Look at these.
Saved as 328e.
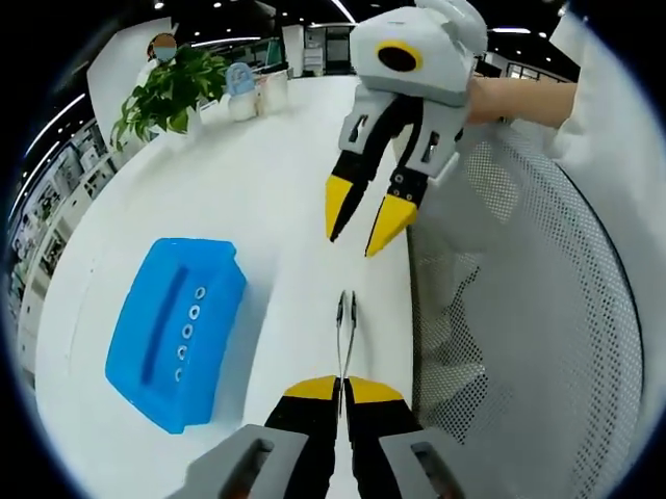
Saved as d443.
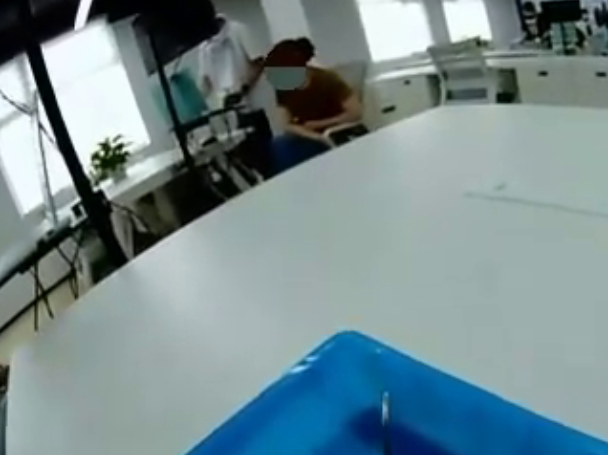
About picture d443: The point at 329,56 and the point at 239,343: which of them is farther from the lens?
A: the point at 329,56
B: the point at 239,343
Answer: A
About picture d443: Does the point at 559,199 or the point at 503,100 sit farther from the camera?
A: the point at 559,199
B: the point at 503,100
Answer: B
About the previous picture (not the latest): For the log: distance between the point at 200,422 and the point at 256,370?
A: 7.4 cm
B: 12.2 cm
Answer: A
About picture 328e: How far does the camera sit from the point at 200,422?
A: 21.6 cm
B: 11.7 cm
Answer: B
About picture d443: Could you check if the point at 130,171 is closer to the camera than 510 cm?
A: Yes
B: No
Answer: A
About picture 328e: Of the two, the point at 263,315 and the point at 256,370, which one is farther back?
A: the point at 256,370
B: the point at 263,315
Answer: B
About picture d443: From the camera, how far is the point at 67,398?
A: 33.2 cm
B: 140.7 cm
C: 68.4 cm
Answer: A
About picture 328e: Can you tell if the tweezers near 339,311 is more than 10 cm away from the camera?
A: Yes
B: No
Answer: A
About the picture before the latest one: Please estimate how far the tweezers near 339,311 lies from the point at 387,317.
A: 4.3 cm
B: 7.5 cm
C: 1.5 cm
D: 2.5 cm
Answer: A
